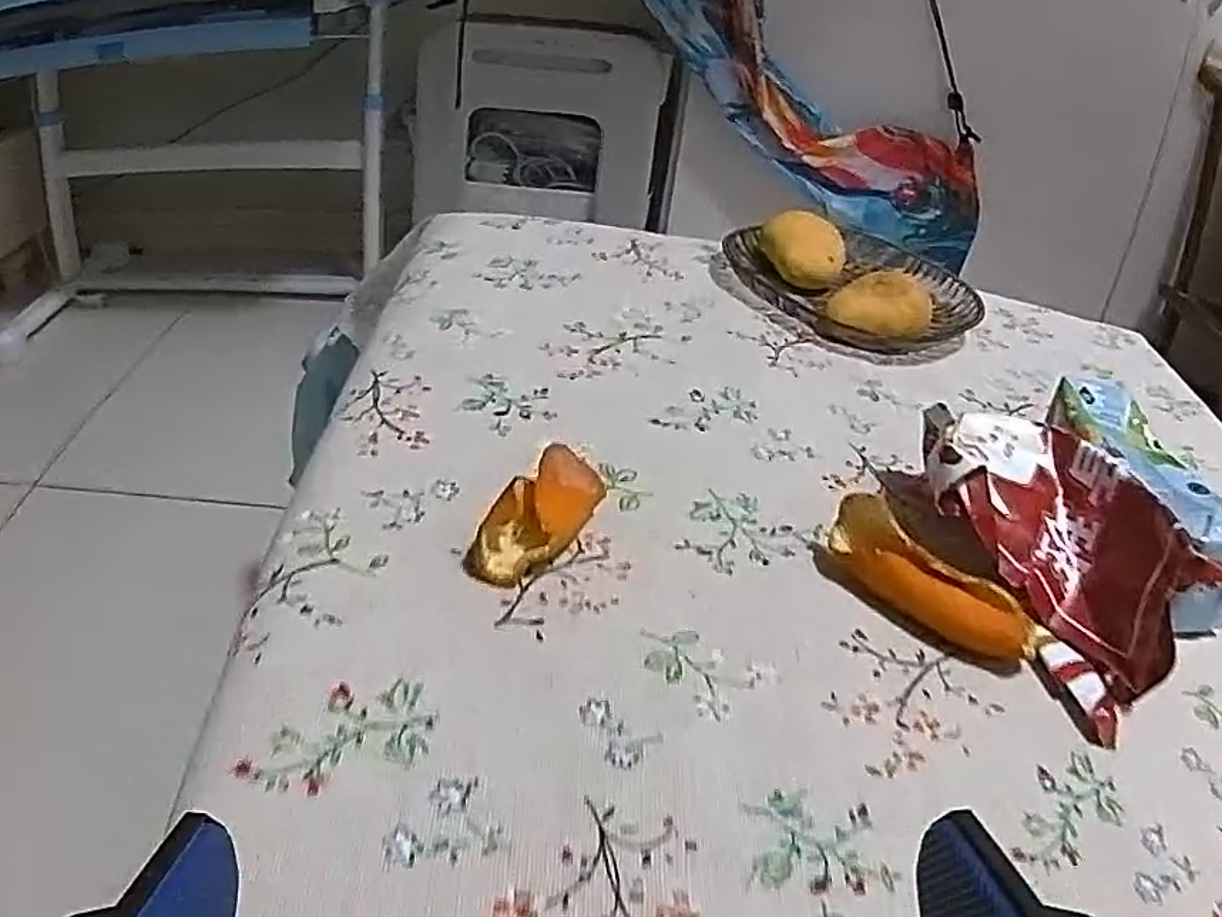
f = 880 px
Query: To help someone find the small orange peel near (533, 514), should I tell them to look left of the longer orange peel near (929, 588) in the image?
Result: yes
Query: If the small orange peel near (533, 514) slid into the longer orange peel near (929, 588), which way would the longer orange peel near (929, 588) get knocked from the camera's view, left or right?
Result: right
